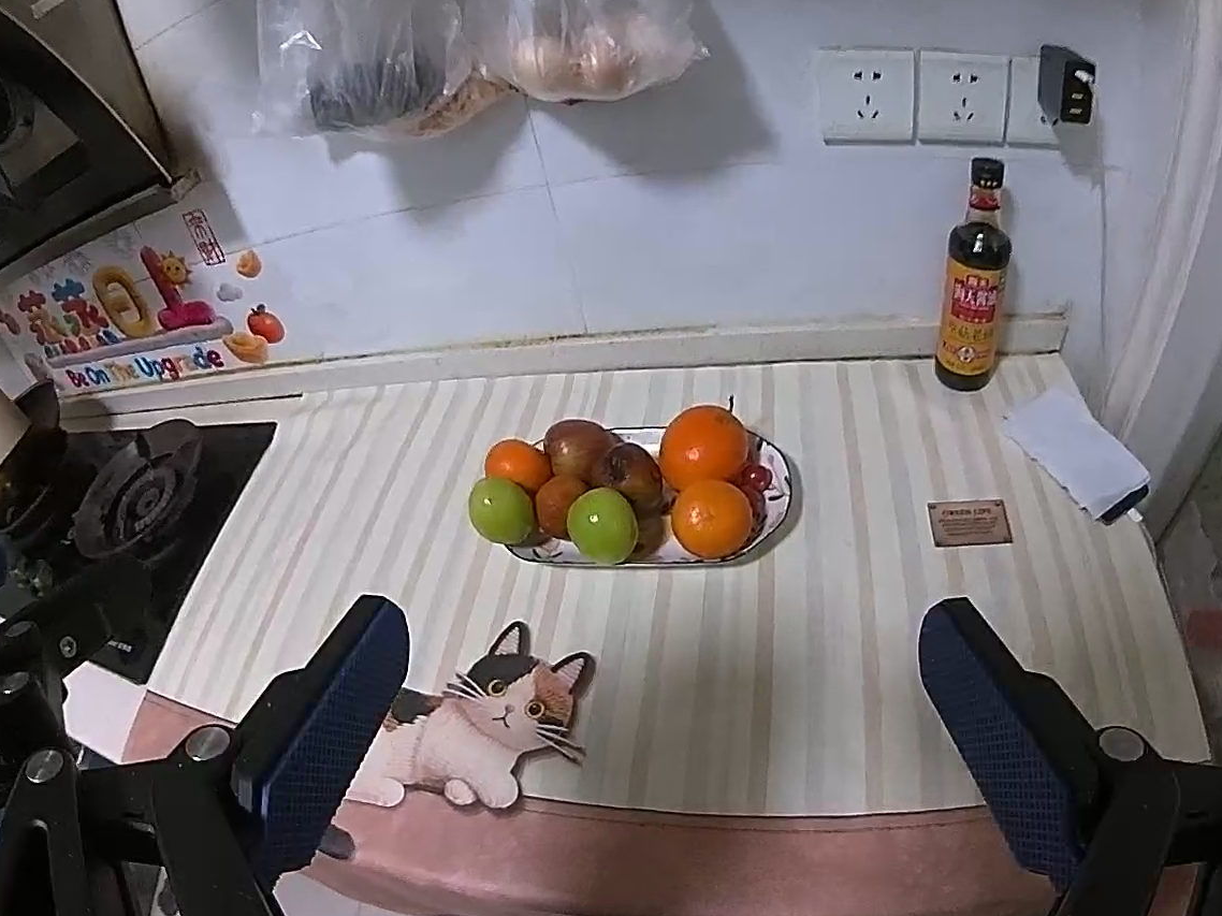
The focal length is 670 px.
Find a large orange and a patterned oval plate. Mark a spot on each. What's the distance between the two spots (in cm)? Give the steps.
Large orange: at (704, 441), depth ≈ 56.1 cm
Patterned oval plate: at (656, 549), depth ≈ 56.9 cm
Gap across the image ≈ 10.2 cm
Depth gap = 56.9 - 56.1 = 0.8 cm
Straight-line distance = √(gap across the image² + depth gap²) = √(10.2² + 0.8²) = 10.2 cm
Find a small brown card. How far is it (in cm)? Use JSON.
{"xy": [961, 524], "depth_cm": 54.2}
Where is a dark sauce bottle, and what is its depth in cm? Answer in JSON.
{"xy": [978, 252], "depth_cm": 55.2}
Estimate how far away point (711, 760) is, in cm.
43.3
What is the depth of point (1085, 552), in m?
0.493
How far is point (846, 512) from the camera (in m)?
0.573
